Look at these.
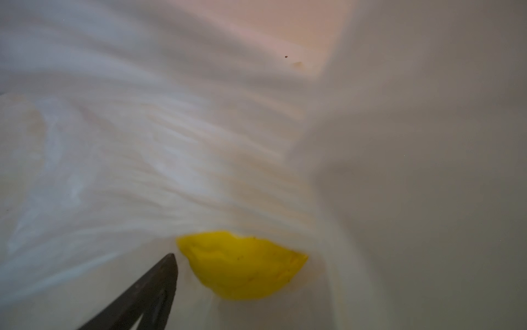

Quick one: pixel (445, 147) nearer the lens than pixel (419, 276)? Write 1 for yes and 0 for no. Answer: 0
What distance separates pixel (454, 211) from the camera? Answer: 155 millimetres.
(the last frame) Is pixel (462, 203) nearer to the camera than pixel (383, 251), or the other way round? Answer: Pixel (383, 251).
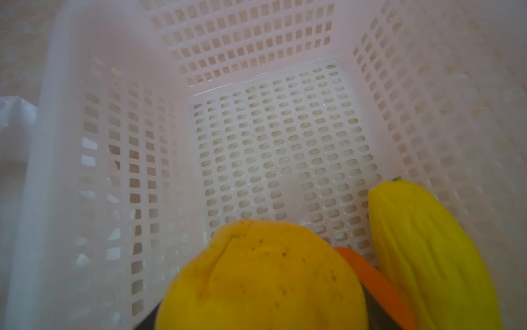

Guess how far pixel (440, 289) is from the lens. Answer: 104 millimetres.
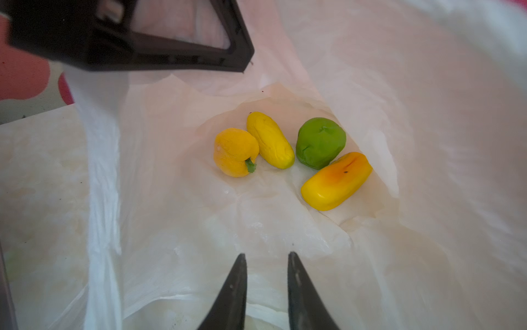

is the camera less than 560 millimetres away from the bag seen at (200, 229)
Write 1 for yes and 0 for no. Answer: 1
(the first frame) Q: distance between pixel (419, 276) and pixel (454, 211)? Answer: 68 millimetres.
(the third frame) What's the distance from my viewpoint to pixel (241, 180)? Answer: 283 millimetres.
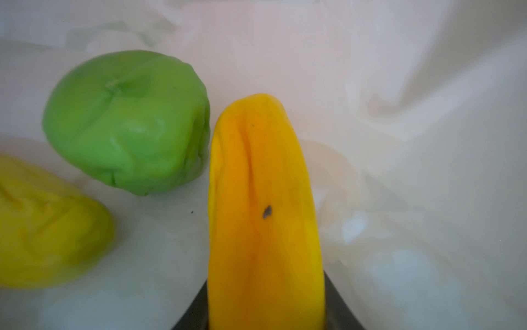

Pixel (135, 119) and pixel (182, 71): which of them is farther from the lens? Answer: Pixel (182, 71).
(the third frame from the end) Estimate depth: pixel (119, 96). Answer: 144 millimetres.
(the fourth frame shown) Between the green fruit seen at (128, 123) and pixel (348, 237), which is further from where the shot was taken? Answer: Pixel (348, 237).
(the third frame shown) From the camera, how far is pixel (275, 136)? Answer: 297 millimetres.
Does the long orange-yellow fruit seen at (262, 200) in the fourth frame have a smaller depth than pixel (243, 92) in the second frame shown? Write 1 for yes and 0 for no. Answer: 1
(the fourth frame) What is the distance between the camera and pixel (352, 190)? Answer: 149 millimetres.
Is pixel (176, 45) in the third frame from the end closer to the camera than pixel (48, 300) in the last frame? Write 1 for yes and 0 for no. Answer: 0
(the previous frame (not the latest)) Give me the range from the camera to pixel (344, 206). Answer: 281 millimetres.
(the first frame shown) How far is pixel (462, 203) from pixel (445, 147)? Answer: 62 millimetres.
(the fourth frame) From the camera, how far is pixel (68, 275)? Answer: 95 millimetres.
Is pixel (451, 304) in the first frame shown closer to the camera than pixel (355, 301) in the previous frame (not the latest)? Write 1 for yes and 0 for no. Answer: 1
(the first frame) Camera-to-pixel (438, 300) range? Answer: 122 millimetres.
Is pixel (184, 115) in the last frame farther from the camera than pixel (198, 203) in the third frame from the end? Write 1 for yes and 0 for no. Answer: 0
